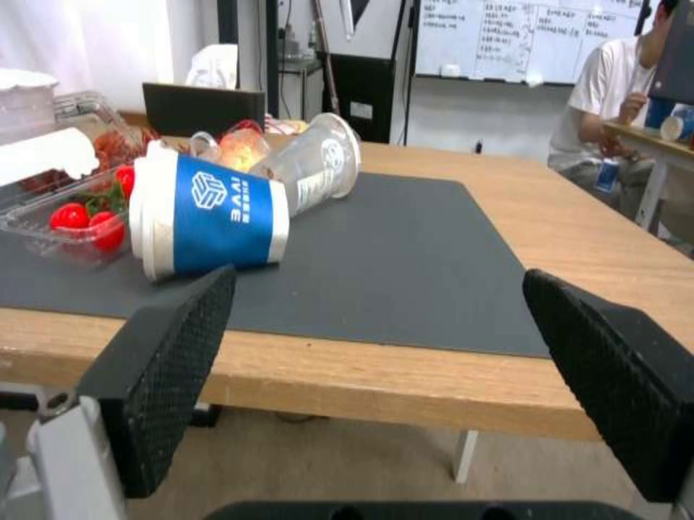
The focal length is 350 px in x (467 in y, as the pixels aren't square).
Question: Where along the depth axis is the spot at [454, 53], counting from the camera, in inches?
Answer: 90.5

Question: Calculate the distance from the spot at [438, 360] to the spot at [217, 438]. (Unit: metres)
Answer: 1.011

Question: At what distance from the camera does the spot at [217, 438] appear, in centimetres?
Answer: 106.5

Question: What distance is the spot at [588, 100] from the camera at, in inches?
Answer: 62.1

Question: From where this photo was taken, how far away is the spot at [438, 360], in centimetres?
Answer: 23.5

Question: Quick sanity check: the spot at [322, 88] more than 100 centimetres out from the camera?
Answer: yes

